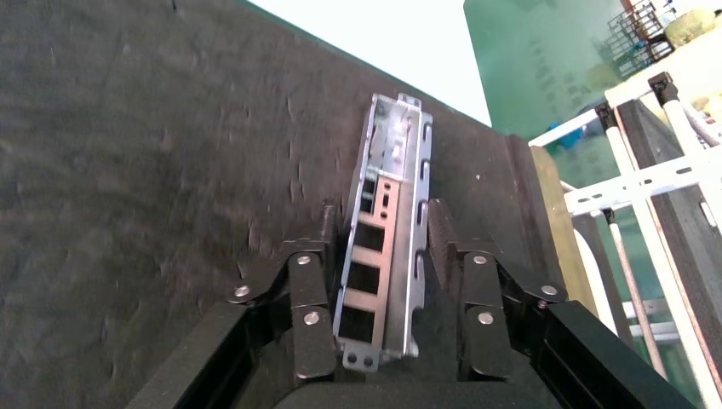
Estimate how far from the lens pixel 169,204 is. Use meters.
approximately 0.135 meters

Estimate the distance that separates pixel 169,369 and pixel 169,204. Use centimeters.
approximately 7.2 centimeters

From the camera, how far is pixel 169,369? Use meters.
approximately 0.079 meters

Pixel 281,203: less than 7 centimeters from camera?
no

